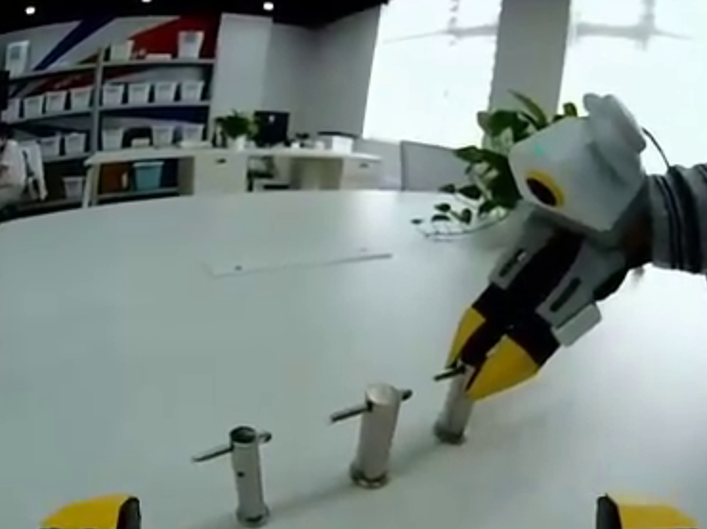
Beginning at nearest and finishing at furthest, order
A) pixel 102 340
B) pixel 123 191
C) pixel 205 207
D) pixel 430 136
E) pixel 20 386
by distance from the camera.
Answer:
pixel 20 386 < pixel 102 340 < pixel 205 207 < pixel 430 136 < pixel 123 191

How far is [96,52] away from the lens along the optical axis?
4.095 metres

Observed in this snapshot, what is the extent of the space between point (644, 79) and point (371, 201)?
227.5 cm

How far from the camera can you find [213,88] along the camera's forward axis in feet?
15.605

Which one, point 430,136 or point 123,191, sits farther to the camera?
point 123,191

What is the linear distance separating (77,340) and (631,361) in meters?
0.616

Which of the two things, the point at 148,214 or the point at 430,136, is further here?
the point at 430,136

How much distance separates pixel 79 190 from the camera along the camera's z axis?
4015 millimetres

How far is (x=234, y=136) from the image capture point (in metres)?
3.171

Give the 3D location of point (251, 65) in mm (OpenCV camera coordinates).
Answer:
(-1412, -2837, 5101)

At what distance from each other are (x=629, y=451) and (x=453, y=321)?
0.243 m

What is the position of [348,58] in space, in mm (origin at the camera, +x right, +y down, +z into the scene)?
(-68, -2714, 4816)

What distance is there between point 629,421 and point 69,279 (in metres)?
0.670

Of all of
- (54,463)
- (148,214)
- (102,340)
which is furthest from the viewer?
(148,214)

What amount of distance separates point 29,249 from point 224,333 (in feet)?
1.656

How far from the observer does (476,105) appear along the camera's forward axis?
10.760 feet

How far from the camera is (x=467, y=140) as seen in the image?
3402 mm

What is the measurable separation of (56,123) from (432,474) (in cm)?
543.8

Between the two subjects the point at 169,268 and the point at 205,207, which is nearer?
the point at 169,268

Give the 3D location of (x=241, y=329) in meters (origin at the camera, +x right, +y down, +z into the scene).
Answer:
(-0.109, 0.061, 0.380)

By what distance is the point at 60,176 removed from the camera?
3.894 meters

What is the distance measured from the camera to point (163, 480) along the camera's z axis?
0.638 feet

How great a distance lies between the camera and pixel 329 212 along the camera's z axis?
3.057ft
